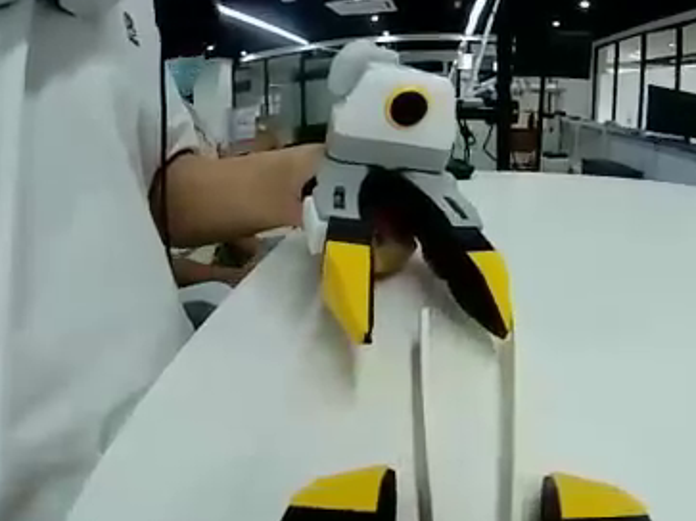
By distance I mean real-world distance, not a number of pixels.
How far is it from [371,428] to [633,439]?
0.103m

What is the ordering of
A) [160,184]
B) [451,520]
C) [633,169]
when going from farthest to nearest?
[633,169], [160,184], [451,520]

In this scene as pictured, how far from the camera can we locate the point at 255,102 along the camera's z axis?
570.8 cm

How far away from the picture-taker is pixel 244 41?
5380mm

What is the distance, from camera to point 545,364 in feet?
0.546

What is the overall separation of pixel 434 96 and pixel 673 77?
5367 mm

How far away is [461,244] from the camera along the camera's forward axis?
204mm

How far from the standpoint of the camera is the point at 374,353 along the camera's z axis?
196mm

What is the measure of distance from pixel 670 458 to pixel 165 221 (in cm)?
40.8

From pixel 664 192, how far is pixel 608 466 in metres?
0.615

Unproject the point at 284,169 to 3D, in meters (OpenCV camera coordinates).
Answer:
(-0.057, -0.077, 0.340)

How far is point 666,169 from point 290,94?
498.3cm

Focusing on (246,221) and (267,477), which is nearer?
(267,477)

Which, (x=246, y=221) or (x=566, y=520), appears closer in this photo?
(x=566, y=520)

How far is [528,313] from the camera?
0.212m

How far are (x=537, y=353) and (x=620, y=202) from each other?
1.314 ft

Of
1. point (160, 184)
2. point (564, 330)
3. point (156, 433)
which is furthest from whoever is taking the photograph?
point (160, 184)

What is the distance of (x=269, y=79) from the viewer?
18.134 feet

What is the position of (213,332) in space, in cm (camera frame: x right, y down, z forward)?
(-8.3, 4.1, 23.4)

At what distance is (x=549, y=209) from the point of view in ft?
1.368

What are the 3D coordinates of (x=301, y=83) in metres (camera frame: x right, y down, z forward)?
(-0.782, -2.509, 5.391)

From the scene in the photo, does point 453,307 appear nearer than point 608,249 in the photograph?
Yes

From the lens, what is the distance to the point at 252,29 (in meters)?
5.214
